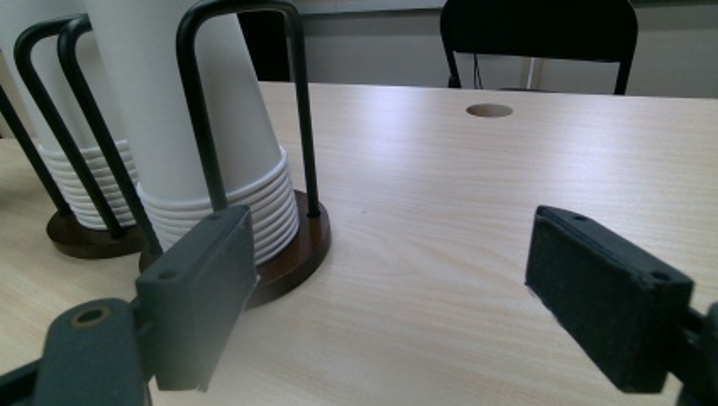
> Is the surface at (437, 217) or the surface at (600, 117) the nearer one?
the surface at (437, 217)
> From the camera's point of view, is the surface at (320, 207) or the surface at (132, 54) farther away?
the surface at (320, 207)
> How far from the camera would you say the surface at (309, 181) is?
215mm
> I'm wondering how far the surface at (320, 207) is from the surface at (309, 181).
23mm
> The surface at (358, 183) vs the surface at (90, 60): how much deeper into the scene is the first?
89mm
> Not the pixel distance, the real one: how far is the surface at (132, 54) from the surface at (437, 217)?
179mm
> The surface at (358, 183) and the surface at (90, 60): distance?
177mm
